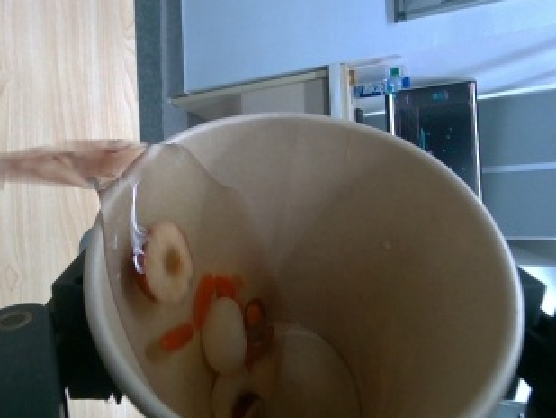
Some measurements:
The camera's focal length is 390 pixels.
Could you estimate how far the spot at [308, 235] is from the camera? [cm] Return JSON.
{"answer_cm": 12.4}
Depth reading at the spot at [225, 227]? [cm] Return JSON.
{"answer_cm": 11.1}
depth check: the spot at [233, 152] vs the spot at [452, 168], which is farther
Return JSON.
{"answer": "spot at [452, 168]"}
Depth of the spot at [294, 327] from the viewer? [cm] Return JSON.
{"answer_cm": 14.8}
